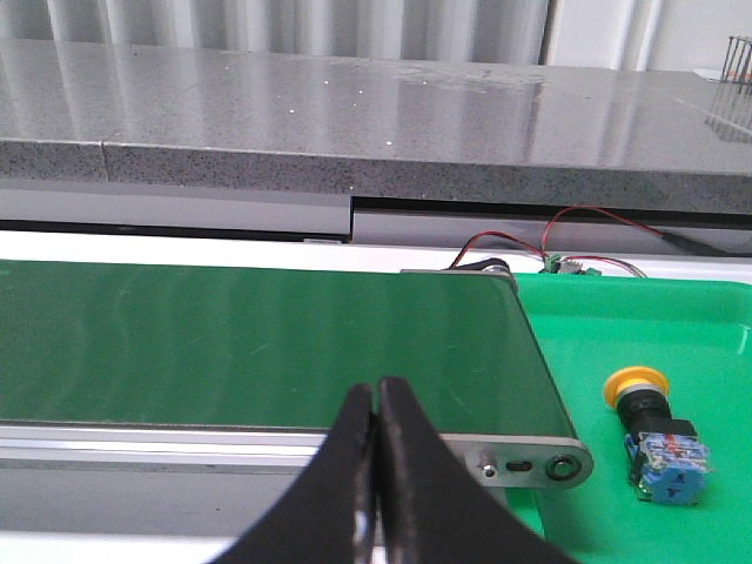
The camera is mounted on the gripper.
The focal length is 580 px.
> in this photo, which way does the green conveyor belt at (248, 341) have to slide to end up at the button at (655, 434): right or left?
right
> If the robot picked up the green tray at (658, 323) and carried it to the green conveyor belt at (248, 341), would that object end up farther from the camera or closer to it than where it started?
closer
> What's the sideways direction that gets the gripper clear of the green tray at (658, 323)?
left
> Image-space vertical direction needed to move the green conveyor belt at (248, 341) onto the button at (655, 434): up or down?
down
> The button at (655, 434) stays put; to reach it, must the green tray at (658, 323) move farther from the camera or closer to it?
closer
